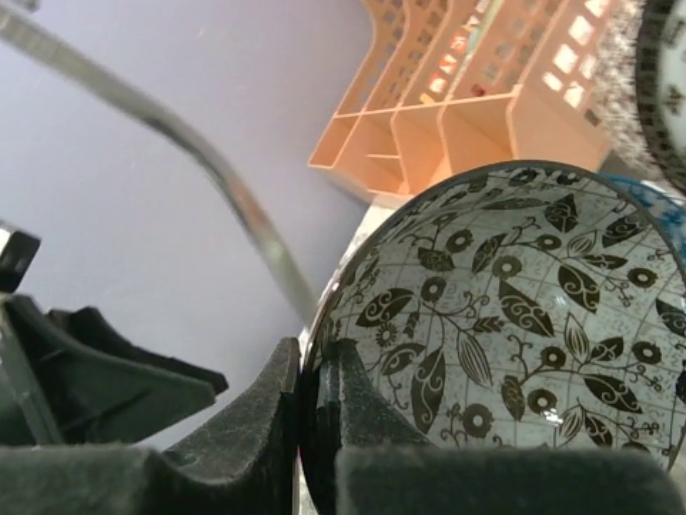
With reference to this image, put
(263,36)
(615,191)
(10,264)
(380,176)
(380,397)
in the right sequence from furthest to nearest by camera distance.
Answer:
(263,36)
(380,176)
(10,264)
(615,191)
(380,397)

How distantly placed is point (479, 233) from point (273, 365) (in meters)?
0.079

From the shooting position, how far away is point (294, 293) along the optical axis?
0.244 m

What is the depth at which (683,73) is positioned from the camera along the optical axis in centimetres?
18.9

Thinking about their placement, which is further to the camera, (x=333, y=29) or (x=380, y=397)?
(x=333, y=29)

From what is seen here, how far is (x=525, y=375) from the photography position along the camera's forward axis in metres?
0.179

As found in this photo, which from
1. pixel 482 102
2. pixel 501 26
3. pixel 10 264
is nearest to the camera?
pixel 10 264

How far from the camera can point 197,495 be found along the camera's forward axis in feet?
0.131

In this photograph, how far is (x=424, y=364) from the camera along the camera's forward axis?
6.80 inches

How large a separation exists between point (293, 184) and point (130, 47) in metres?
0.223

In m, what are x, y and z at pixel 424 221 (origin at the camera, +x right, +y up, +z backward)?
(0.023, 0.010, -0.157)

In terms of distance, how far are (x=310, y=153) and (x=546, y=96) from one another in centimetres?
35.8

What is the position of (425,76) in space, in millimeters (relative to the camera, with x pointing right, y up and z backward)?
(73, 159, -499)

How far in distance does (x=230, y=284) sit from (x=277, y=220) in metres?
0.094

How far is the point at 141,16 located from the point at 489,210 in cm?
54.1

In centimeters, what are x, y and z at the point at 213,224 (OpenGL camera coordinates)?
(-14.9, 3.7, -64.6)

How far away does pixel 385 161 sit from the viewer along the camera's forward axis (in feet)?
1.819

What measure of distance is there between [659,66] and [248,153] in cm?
49.9

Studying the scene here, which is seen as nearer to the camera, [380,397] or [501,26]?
[380,397]

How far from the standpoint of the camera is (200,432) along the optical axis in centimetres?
8.6

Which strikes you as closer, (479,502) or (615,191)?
(479,502)

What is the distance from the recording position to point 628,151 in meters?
0.227

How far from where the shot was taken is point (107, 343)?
0.398 metres
